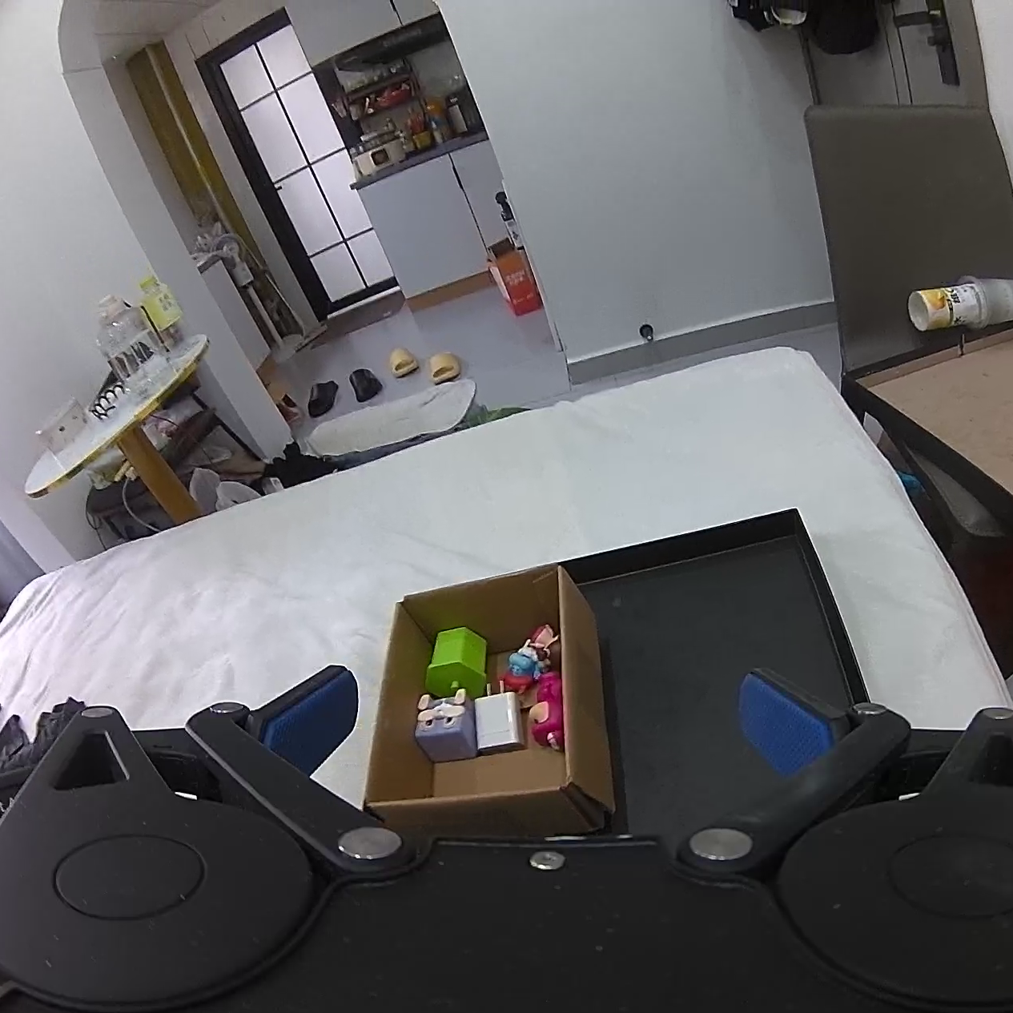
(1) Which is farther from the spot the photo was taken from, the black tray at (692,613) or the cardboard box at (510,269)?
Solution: The cardboard box.
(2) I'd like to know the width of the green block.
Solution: ~44 mm.
